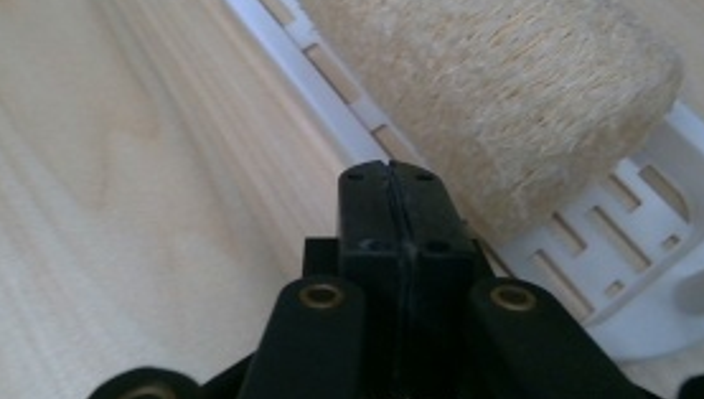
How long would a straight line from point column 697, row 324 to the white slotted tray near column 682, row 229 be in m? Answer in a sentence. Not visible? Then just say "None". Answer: Between point column 697, row 324 and the white slotted tray near column 682, row 229, the distance is 0.022 m.
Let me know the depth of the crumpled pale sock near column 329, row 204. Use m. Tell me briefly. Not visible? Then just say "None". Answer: None
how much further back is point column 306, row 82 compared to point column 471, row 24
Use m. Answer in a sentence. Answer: Measured from the camera, point column 306, row 82 sits behind point column 471, row 24 by 0.042 m.
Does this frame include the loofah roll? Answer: yes
